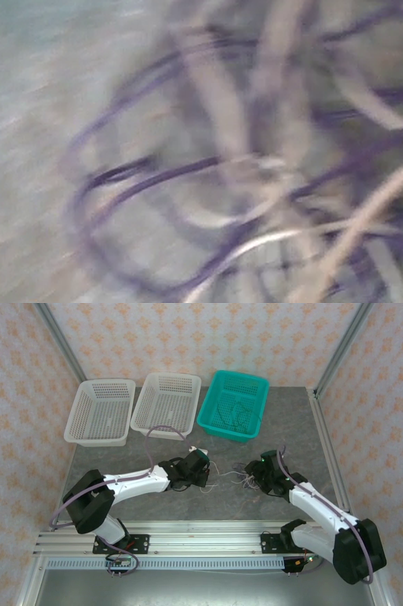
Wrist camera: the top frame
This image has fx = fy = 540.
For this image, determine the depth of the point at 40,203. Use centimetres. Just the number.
23.5

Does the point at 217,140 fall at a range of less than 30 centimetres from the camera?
Yep

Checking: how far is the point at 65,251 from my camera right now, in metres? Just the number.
0.230

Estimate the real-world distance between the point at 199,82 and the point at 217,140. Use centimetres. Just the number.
1.9

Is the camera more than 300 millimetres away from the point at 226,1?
Nope

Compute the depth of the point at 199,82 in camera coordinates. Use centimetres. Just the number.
17.0

